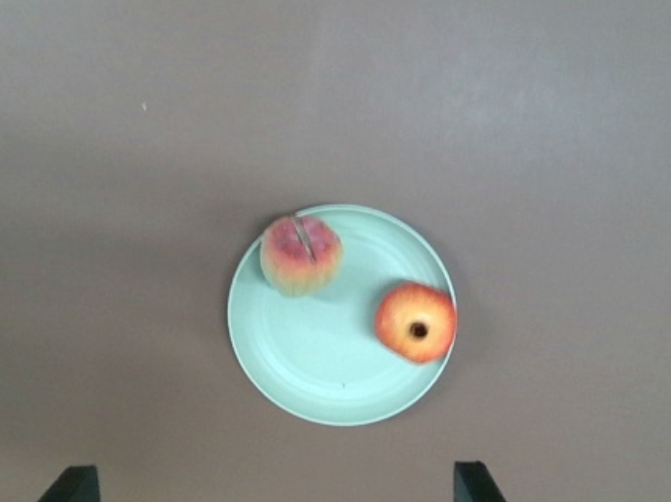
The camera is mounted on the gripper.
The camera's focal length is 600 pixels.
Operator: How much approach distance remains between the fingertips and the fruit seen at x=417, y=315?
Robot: 376 mm
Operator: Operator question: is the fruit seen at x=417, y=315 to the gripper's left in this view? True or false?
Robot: False
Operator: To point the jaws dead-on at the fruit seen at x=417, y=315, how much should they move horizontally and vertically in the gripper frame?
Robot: 105 mm right; 37 mm down
